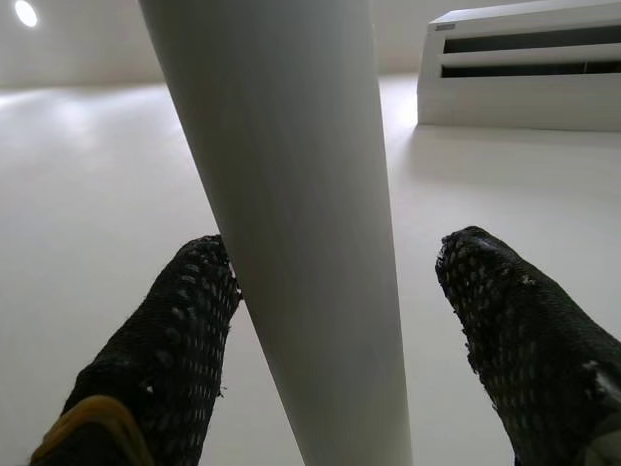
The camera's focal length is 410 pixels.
Okay, point [236, 299] versus point [224, 164]: which one's closer to the camera?
Point [224, 164].
Report the depth value at point [487, 371]. Give it in millimetres.
75mm.
Tell me the distance from the viewpoint to point [225, 295]. Give it in millimetres.
80mm.
Estimate how far from the lens point [348, 202] is. Give it in millimetres.
68mm.
Estimate the distance between the camera and point [159, 279]. Give it in millimetres.
79mm.
how far point [159, 279] from point [348, 202]
Give it in millimetres.
40mm.
